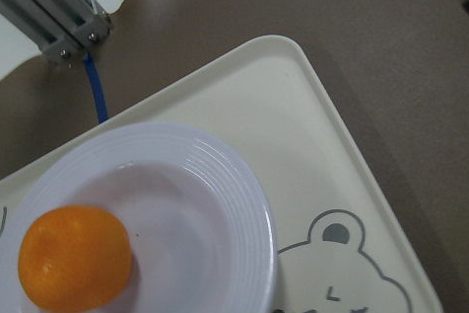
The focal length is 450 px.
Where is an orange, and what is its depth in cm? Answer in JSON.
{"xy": [76, 253], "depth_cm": 26.4}
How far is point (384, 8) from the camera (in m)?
0.334
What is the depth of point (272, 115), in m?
0.335
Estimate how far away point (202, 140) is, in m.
0.303
